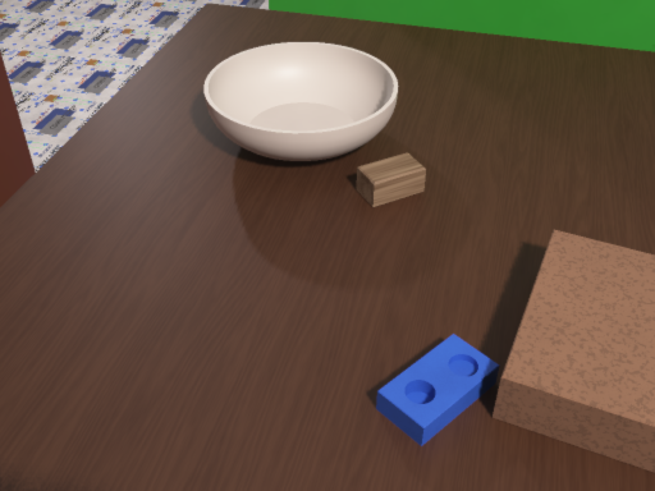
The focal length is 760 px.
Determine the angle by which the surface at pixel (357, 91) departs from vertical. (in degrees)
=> 45 degrees
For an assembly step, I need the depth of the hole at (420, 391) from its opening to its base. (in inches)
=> 0.4 in
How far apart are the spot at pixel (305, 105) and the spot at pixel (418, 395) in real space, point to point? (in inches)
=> 13.5 in
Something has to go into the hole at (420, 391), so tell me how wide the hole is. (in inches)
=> 0.7 in
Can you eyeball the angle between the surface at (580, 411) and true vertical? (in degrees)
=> 0 degrees
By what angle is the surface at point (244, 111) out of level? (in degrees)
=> 33 degrees
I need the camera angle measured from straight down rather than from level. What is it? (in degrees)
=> 51 degrees
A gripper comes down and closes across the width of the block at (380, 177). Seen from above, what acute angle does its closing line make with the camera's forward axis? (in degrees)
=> 27 degrees
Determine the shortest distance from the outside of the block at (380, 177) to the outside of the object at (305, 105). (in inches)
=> 0.8 in
